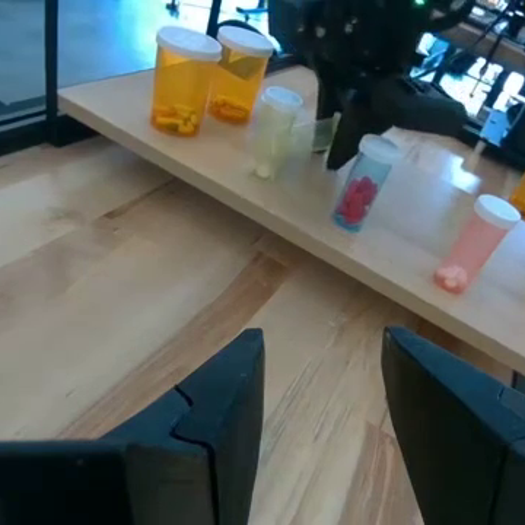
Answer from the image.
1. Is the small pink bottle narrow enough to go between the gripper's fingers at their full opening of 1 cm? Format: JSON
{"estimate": false}
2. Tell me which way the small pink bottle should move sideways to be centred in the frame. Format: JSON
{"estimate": "left"}
